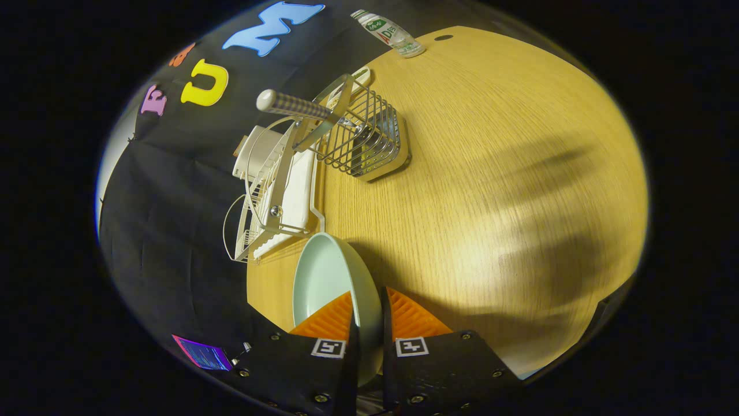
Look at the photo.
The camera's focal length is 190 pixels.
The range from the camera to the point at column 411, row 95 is 21.4 cm.
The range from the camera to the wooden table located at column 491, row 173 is 12.5 cm.
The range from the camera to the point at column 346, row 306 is 11.0 cm.
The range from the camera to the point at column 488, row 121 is 13.1 cm.
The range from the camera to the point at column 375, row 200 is 20.6 cm.
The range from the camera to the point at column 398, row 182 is 19.0 cm.
